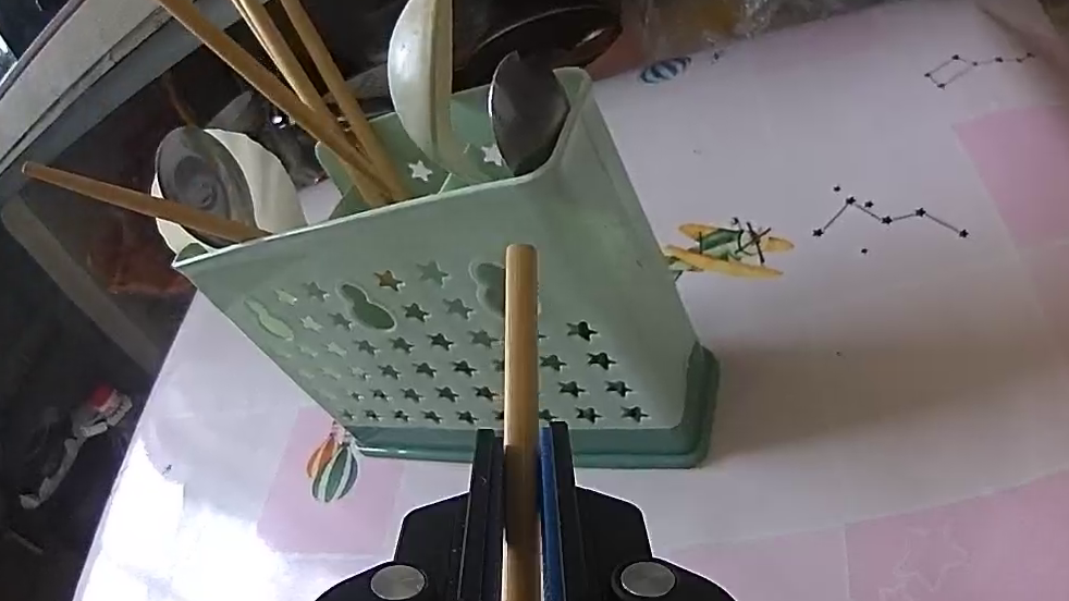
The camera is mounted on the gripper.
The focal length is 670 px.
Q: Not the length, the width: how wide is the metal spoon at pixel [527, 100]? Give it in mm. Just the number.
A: 21
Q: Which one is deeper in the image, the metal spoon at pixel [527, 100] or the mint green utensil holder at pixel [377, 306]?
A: mint green utensil holder
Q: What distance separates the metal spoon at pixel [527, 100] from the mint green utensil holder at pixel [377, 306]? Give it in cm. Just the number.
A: 10.0
